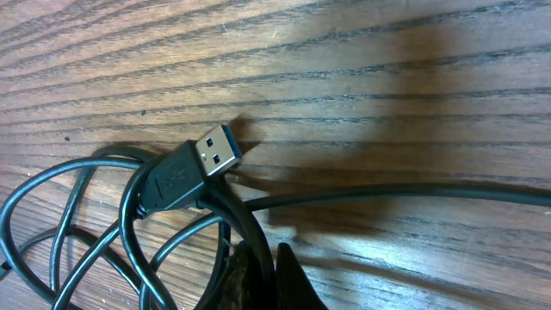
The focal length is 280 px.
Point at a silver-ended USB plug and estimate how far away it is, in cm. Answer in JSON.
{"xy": [217, 147], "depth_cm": 8.6}
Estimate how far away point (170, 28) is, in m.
0.10
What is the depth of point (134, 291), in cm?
15.6
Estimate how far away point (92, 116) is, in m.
0.12
